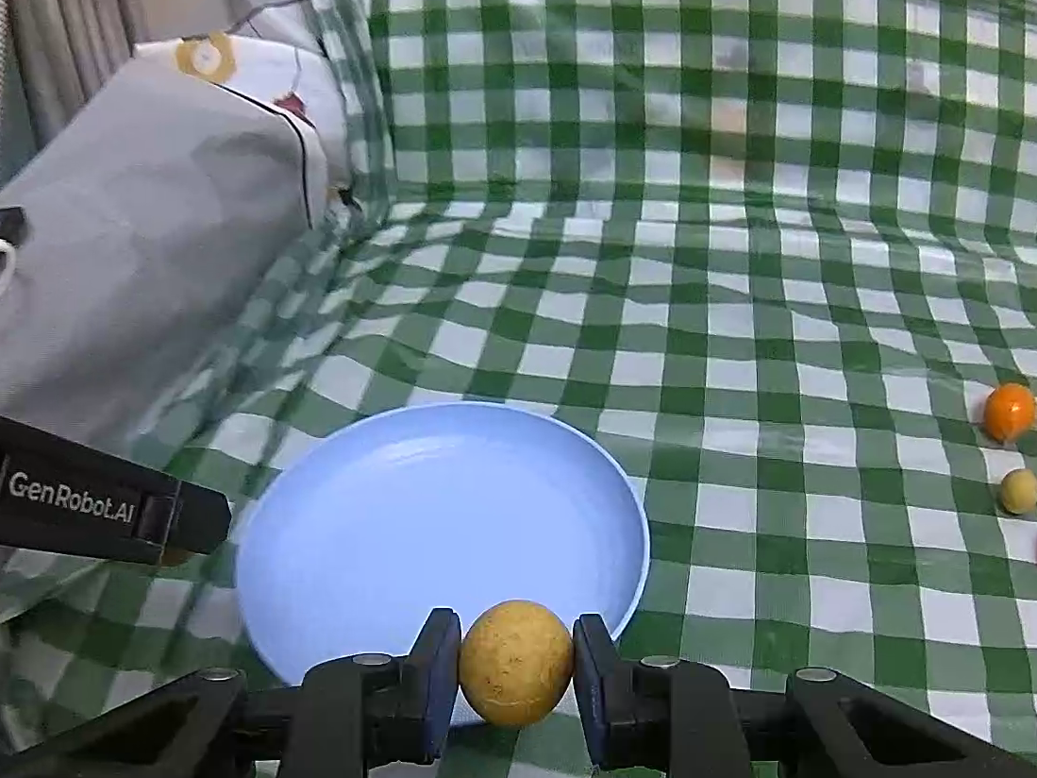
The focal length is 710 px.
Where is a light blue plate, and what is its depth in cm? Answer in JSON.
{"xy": [468, 506], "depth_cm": 36.8}
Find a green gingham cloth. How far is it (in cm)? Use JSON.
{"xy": [741, 152], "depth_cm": 58.0}
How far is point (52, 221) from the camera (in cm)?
36.1
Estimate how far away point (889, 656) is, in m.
0.285
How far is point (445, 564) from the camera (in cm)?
34.3
